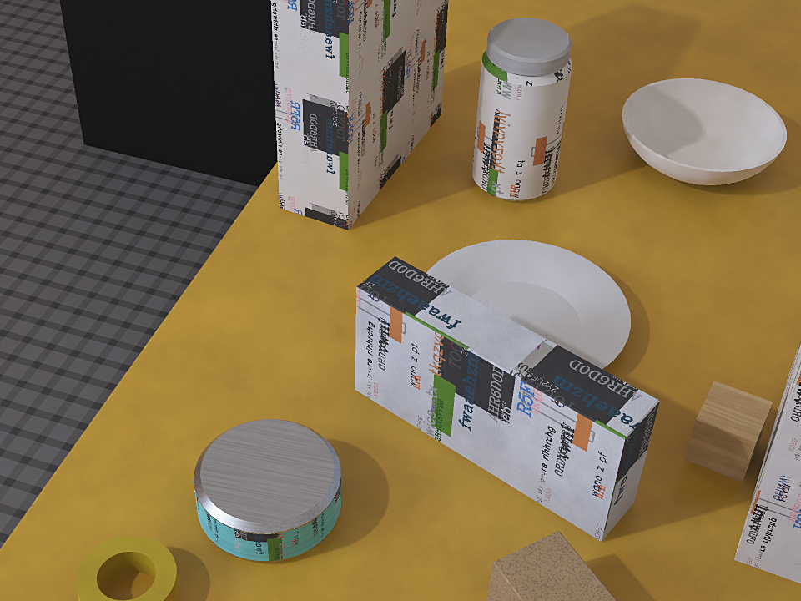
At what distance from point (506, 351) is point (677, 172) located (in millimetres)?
314

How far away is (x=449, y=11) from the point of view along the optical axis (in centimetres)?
118.5

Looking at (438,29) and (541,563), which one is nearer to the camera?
(541,563)

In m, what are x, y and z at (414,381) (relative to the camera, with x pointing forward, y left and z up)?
(0.769, -0.008, -0.050)

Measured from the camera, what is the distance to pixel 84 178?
2256mm

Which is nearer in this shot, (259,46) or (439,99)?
(439,99)

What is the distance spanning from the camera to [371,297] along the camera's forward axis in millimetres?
751

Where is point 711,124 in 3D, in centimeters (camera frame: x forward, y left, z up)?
(104.3, -26.0, 14.7)

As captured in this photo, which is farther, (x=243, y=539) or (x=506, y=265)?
(x=506, y=265)

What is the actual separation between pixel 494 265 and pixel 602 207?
124 millimetres

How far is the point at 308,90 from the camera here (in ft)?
2.85

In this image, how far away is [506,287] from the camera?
0.89 meters

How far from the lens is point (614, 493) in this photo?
0.71 meters

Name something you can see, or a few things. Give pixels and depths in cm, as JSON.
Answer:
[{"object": "can", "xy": [268, 490], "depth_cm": 70.9}, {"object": "box", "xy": [502, 396], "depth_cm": 72.0}]

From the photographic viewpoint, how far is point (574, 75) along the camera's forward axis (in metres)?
1.11

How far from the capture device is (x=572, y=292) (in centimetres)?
88.4

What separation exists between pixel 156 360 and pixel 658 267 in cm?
36.9

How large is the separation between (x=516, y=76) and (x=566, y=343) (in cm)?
19.7
